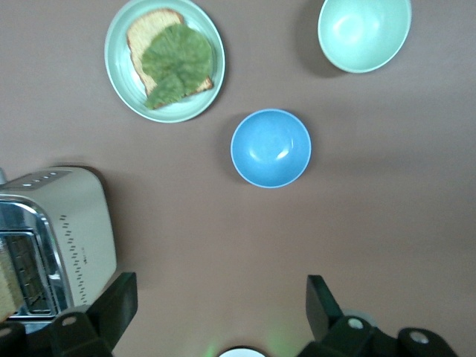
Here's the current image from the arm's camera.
**If this photo were flipped vertically, would the toaster appear on the right or left side of the gripper? Answer in JSON.**
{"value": "left"}

**Which way, left or right, would I slide the gripper in a photo edit to move it toward the toaster? Answer in JSON.**
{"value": "left"}

